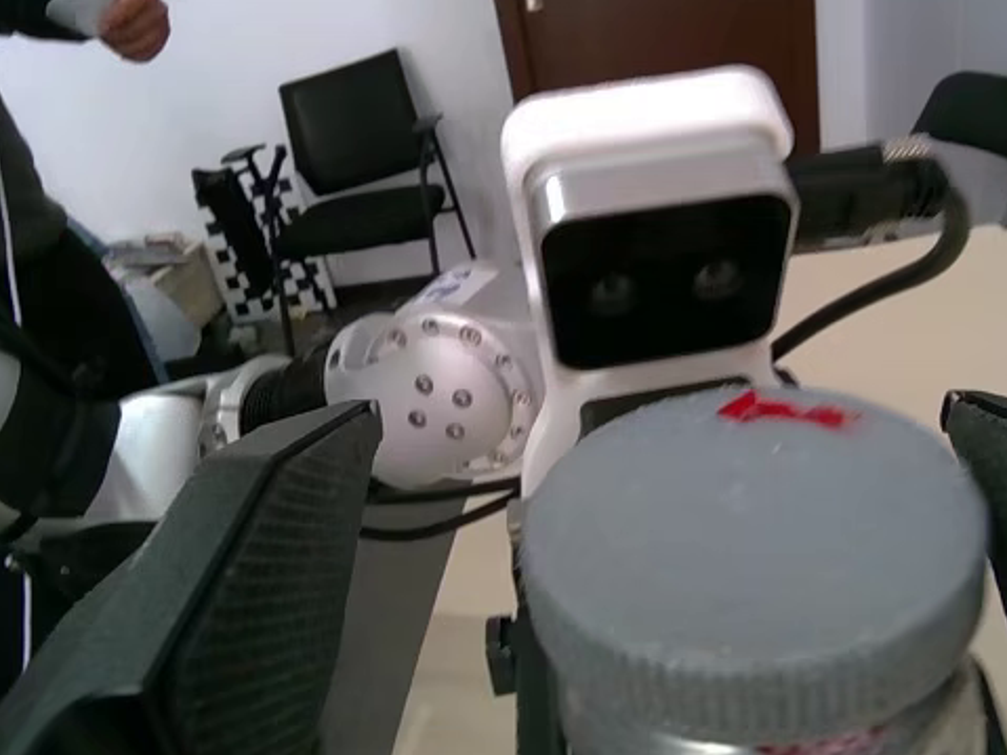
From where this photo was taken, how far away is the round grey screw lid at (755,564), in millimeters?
76mm
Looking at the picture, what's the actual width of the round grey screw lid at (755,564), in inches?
1.7in
